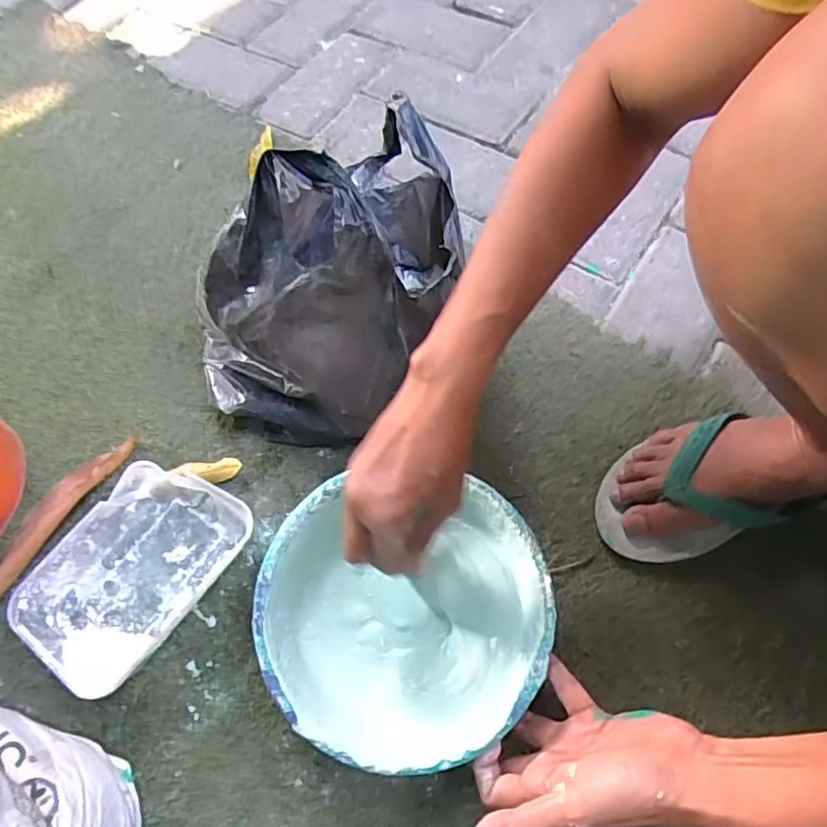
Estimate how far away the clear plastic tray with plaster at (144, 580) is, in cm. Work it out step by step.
Opposite edges: (214, 484), (46, 666)
True size: about 19.6 cm
Size in the image = sqrt((214 - 46)^2 + (666 - 484)^2) = 248 px
Focal length: about 610 px
Distance = focal length * true size / size in the image = 610 * 19.6 / 248 = 48.2 cm
